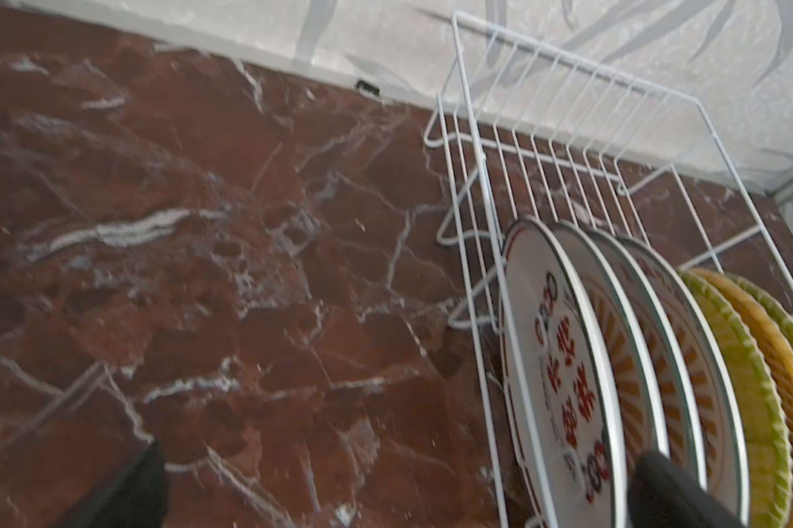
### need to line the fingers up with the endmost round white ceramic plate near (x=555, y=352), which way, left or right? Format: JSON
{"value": "right"}

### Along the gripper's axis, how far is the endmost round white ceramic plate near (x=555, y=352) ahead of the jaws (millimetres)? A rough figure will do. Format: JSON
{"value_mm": 166}

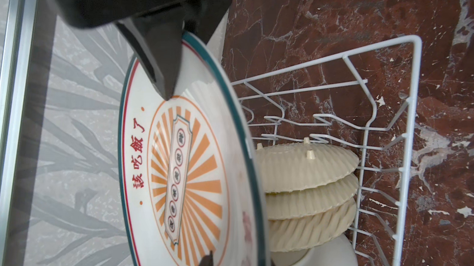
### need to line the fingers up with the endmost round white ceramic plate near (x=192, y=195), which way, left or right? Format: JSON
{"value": "left"}

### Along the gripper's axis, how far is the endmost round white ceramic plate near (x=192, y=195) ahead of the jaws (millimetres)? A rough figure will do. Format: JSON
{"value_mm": 51}

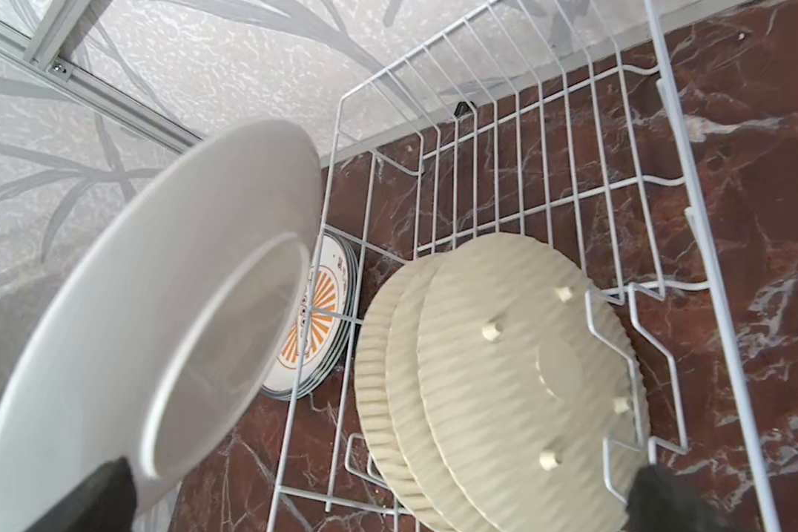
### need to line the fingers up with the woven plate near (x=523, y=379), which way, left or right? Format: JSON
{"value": "right"}

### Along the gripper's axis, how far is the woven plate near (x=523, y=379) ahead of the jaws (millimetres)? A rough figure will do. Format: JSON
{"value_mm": 150}

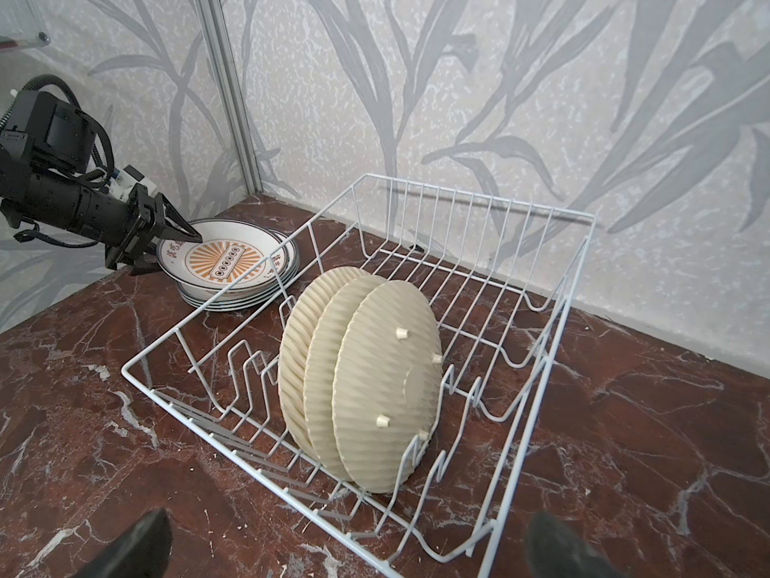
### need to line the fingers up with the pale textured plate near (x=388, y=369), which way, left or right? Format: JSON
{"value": "right"}

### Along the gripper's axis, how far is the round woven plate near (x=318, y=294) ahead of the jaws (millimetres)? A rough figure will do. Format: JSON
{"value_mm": 221}

